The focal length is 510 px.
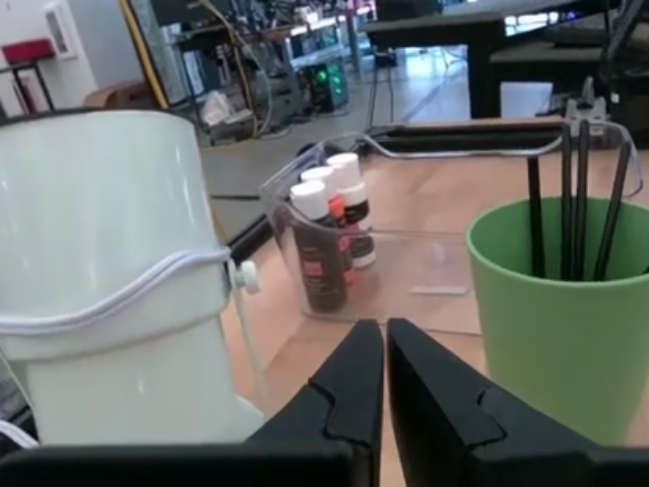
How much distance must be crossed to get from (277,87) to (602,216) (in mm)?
4734

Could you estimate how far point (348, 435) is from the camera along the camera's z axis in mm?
60

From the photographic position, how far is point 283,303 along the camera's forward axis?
0.433 meters

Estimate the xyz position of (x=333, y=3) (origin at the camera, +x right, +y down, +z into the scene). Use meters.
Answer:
(0.087, -2.194, 4.656)

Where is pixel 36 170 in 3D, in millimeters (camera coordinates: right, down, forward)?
(-107, -27, 190)

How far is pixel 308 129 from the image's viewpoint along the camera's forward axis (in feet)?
14.717

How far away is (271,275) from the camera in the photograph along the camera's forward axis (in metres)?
0.483

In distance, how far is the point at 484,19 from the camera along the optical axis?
1.079 m

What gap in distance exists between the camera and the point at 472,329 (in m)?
0.363

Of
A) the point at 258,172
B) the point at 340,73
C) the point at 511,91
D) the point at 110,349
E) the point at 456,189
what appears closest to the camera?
the point at 110,349

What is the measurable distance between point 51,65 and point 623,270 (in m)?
5.762

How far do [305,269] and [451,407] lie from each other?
1.048 feet

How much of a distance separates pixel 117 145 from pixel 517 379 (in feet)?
0.629

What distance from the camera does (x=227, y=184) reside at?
352.0 cm

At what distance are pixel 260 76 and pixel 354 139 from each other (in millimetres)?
4142

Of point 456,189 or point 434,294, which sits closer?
point 434,294

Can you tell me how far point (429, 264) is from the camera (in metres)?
0.353

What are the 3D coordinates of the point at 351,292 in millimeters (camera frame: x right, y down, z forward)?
(20, 37, 380)

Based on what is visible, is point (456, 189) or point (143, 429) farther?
point (456, 189)

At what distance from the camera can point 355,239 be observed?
35.0cm

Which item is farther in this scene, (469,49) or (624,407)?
(469,49)

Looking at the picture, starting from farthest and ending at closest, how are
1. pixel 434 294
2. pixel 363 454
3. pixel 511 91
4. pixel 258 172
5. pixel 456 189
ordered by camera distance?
pixel 258 172
pixel 511 91
pixel 456 189
pixel 434 294
pixel 363 454

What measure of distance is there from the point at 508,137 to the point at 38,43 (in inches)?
210.34
